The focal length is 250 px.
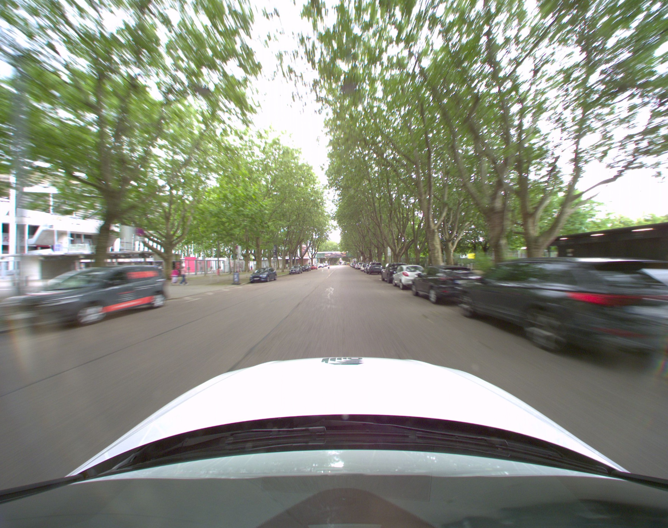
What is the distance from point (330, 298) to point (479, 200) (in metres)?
8.05

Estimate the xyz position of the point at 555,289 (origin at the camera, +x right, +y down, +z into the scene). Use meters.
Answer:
(3.72, 0.46, 4.28)

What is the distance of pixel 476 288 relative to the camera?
22.1 ft

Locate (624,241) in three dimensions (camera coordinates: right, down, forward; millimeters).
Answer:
(22642, -1641, 19797)

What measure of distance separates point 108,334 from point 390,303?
8639 millimetres

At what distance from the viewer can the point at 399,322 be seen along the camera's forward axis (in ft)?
21.4

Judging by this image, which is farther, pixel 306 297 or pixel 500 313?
pixel 306 297

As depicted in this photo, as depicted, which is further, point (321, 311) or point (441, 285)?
point (441, 285)

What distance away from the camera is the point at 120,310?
8.44 metres

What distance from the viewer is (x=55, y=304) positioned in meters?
6.76

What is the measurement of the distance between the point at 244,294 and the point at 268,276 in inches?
460

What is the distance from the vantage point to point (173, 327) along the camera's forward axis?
6.71 m

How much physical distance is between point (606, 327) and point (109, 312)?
12070 mm

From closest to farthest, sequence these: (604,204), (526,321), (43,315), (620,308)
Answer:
(620,308)
(526,321)
(43,315)
(604,204)

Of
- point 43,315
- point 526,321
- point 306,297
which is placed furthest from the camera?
point 306,297

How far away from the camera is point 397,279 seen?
1608 cm

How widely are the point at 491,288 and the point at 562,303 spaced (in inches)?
77.2

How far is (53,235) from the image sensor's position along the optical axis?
2349 inches

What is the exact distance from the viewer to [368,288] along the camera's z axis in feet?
52.3

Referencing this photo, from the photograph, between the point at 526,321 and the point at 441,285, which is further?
the point at 441,285

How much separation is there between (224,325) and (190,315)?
8.18ft

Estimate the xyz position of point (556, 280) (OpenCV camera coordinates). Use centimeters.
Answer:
(380, 30, 436)

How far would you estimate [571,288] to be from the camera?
13.2ft
